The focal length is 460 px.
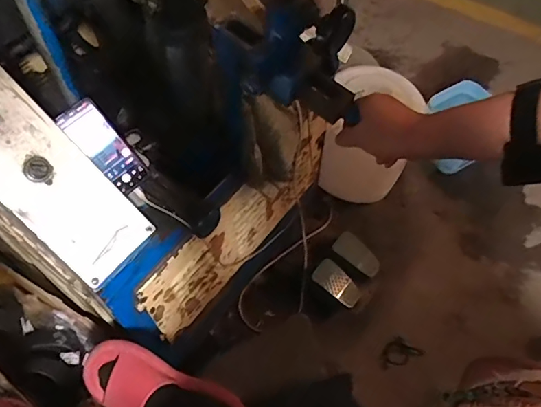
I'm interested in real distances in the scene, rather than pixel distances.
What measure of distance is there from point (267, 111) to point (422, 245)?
0.853 metres

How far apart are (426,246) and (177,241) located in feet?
3.029

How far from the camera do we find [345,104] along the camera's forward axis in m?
0.557

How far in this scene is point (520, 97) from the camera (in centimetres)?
42.1

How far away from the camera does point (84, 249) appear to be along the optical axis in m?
0.659

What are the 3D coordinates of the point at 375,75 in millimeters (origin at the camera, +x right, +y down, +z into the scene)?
(307, -373, 1347)

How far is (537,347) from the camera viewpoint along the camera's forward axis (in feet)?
4.241

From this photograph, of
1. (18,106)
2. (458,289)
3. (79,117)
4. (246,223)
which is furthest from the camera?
(458,289)

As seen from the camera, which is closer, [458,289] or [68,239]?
[68,239]

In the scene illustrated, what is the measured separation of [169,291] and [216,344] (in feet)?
1.584

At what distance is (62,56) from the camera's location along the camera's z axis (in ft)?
2.138

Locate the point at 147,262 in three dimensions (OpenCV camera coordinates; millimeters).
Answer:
(-198, 94, 743)

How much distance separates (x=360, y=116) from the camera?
54.6 centimetres

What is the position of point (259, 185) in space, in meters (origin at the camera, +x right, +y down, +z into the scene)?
(-0.020, -0.032, 0.849)

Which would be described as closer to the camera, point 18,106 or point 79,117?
point 18,106

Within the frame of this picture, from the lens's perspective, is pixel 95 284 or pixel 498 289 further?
pixel 498 289

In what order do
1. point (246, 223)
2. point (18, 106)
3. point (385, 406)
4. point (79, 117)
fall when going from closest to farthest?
point (18, 106), point (79, 117), point (246, 223), point (385, 406)

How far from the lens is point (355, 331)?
1.282 metres

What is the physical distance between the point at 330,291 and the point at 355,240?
16.8 centimetres

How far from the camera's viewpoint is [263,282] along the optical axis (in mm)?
1376

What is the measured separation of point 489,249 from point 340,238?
52.7 centimetres

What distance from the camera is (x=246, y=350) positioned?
127.8 centimetres

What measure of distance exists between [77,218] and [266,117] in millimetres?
342
